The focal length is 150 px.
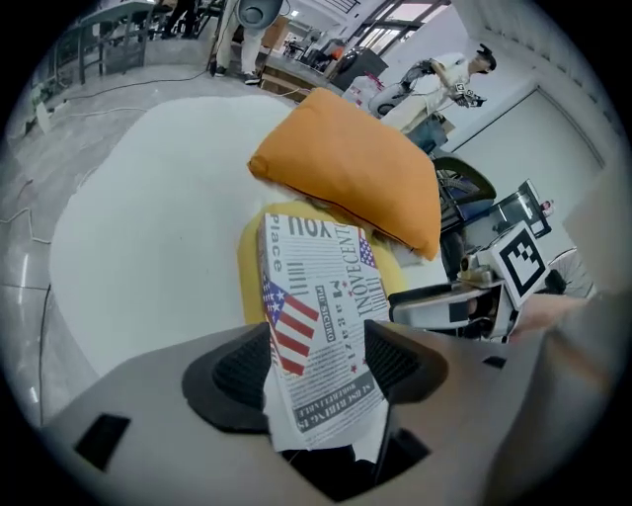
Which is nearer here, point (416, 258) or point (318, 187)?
point (318, 187)

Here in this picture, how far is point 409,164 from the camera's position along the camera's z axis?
0.31 m

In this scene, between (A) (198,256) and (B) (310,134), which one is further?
(B) (310,134)

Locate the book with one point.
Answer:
(316, 317)

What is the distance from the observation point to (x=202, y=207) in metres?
0.16

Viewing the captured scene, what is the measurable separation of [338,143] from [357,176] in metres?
0.08

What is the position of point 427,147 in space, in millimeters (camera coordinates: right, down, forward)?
(1209, -1138, 1209)

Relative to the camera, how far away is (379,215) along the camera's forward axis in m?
0.30

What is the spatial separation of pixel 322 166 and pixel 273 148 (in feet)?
0.33

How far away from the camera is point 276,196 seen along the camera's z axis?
0.27 metres

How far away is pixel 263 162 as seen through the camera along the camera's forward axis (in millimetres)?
246

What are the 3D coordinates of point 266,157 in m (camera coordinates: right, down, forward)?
(-0.096, -0.176, 0.244)

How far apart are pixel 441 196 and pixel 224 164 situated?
112.2 cm

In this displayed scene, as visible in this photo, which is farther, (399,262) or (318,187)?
(399,262)

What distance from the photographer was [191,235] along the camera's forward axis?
13.4cm

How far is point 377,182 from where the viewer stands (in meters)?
0.27

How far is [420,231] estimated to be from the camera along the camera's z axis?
1.052ft

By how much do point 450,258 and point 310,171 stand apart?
133.9cm
